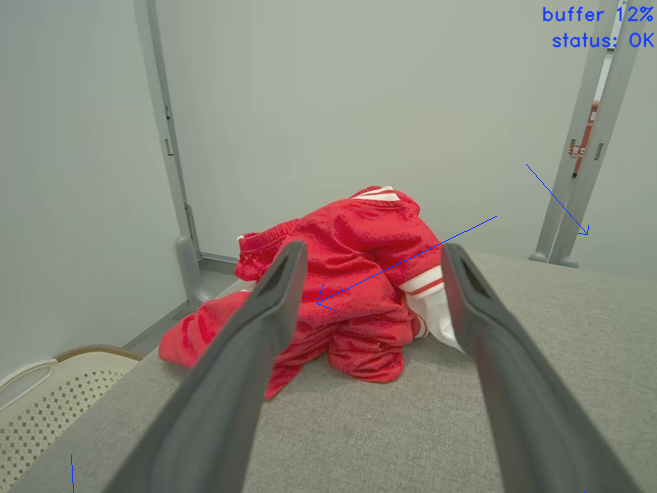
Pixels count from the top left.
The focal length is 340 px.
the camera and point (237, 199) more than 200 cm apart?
No.
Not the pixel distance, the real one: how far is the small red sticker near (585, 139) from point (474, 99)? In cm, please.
Taking depth into account, the small red sticker near (585, 139) and point (474, 99) are 23.9 cm apart.
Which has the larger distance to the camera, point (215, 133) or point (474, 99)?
Comparing how far point (215, 133) and point (474, 99) are from the camera, the farther is point (215, 133).
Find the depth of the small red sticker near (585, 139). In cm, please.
The small red sticker near (585, 139) is at a depth of 61.4 cm.
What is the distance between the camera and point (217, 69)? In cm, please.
Measured from the camera, point (217, 69) is 84.1 cm away.
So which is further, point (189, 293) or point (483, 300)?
Of point (189, 293) and point (483, 300), the camera is farther from point (189, 293).
